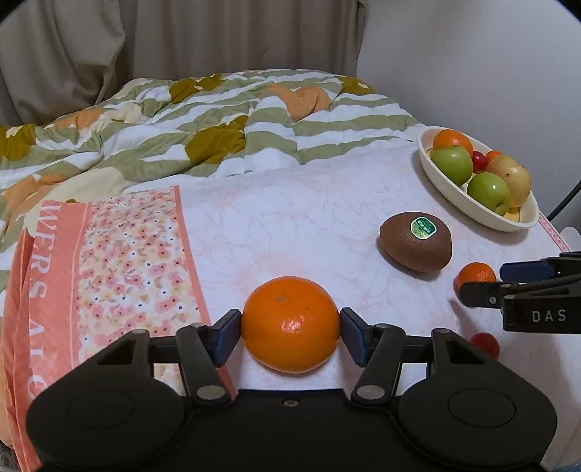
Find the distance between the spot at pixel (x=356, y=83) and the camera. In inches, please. 37.1
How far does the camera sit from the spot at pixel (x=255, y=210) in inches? 9.3
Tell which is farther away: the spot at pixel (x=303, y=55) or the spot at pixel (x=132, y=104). spot at pixel (x=303, y=55)
